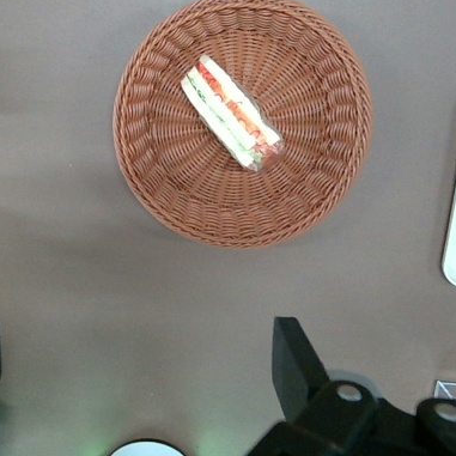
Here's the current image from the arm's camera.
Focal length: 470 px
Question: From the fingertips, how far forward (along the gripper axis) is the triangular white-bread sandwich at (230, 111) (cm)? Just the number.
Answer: 34.0

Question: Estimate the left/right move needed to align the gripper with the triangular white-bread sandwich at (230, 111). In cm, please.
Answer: right: 7.3

